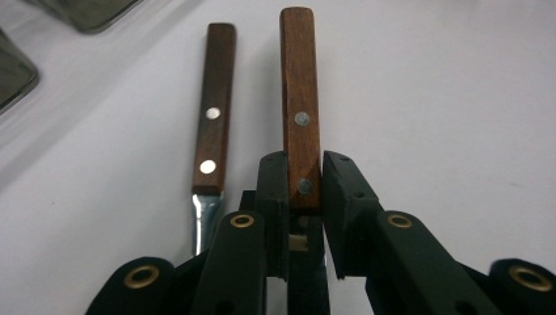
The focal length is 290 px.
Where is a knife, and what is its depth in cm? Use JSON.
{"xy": [211, 148], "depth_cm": 12.3}
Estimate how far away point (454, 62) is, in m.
0.172
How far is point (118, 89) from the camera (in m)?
0.144
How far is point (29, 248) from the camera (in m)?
0.110
